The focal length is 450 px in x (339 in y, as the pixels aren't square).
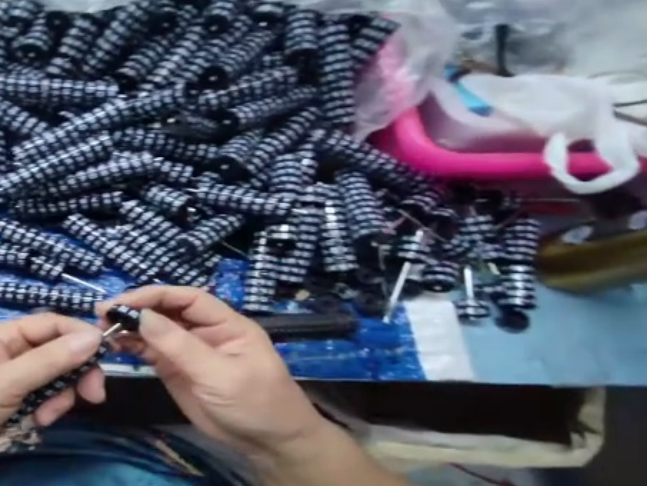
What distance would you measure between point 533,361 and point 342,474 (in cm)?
25.6

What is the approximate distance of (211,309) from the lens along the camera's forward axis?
25.8 cm

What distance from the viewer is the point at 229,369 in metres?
0.233

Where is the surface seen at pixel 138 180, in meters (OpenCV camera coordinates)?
(-0.131, -0.070, 0.351)

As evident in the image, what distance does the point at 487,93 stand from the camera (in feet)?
1.460

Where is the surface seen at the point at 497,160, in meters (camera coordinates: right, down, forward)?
(0.112, -0.079, 0.468)

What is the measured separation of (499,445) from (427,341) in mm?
266

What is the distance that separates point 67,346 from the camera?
19.8 cm

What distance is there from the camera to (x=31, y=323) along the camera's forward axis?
209mm

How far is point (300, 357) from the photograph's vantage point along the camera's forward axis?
39.0cm

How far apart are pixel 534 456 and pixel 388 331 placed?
31.0cm

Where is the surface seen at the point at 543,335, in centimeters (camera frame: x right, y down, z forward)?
(15.4, 10.2, 49.7)

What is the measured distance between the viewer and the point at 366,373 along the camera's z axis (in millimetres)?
414

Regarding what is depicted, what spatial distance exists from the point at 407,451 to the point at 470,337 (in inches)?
9.20

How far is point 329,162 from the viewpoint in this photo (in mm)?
425

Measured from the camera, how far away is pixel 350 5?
13.24 inches
